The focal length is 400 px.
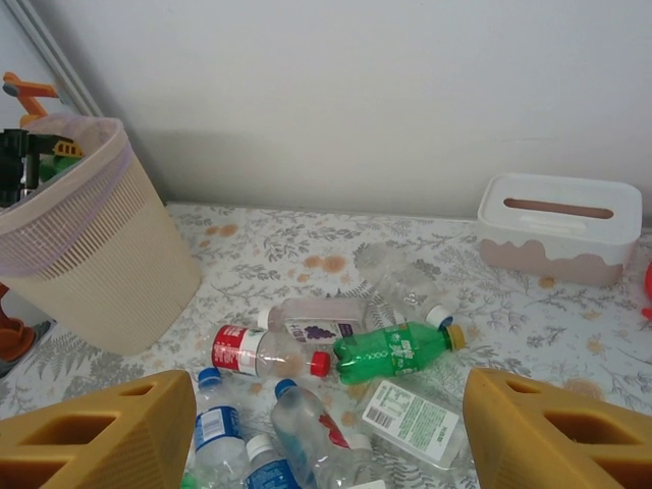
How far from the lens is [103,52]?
2.577 feet

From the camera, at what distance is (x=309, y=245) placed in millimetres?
734

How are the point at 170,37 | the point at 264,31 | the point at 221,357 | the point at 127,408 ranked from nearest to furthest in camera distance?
the point at 127,408, the point at 221,357, the point at 264,31, the point at 170,37

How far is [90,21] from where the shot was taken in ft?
2.437

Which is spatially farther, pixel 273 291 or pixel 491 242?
pixel 273 291

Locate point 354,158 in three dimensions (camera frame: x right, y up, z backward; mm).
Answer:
(50, 157, -740)

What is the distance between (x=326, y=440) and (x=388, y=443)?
0.333 feet

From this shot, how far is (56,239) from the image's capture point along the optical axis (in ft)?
1.579

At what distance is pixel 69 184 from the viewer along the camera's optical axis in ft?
1.547

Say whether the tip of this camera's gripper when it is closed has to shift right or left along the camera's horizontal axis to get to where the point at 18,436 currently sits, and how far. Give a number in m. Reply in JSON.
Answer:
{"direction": "left", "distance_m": 0.050}

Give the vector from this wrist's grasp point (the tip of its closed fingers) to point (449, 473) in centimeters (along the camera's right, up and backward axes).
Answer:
(12.9, -20.8, -32.6)

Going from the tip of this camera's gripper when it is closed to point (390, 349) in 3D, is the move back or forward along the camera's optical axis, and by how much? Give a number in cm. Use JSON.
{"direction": "forward", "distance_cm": 38.4}

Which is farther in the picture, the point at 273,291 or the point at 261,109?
the point at 261,109

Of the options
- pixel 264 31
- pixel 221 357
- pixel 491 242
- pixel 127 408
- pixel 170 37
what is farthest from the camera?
pixel 170 37

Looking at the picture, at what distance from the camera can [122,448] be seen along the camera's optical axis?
6.3 cm

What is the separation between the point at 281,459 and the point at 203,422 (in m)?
0.108

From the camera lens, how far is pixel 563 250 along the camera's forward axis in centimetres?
51.3

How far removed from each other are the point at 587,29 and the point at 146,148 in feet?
2.892

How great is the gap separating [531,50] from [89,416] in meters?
0.608

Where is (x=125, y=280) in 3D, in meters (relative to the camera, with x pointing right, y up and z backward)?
(-0.291, -0.054, -0.577)

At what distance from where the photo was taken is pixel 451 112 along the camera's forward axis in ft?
2.004

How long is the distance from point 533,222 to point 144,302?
1.880ft

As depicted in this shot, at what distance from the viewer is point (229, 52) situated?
67.8cm

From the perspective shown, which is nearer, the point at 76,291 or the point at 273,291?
the point at 76,291

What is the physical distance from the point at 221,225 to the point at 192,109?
9.50 inches

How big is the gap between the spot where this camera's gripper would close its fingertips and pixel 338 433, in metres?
0.355

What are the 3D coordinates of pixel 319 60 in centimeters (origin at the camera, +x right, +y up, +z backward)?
(-1.2, 28.8, -62.9)
